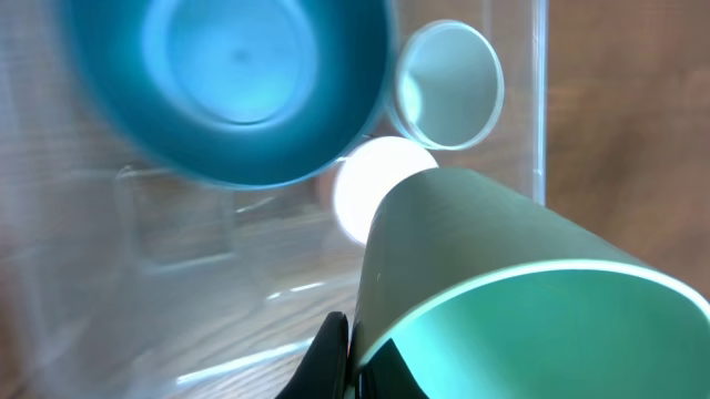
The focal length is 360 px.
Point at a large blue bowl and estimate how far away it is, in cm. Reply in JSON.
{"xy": [237, 83], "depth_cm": 25.0}
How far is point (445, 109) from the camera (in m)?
0.264
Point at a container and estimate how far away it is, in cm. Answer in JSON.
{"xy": [181, 277], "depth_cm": 27.6}
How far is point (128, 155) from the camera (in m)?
0.251
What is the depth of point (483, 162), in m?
0.380
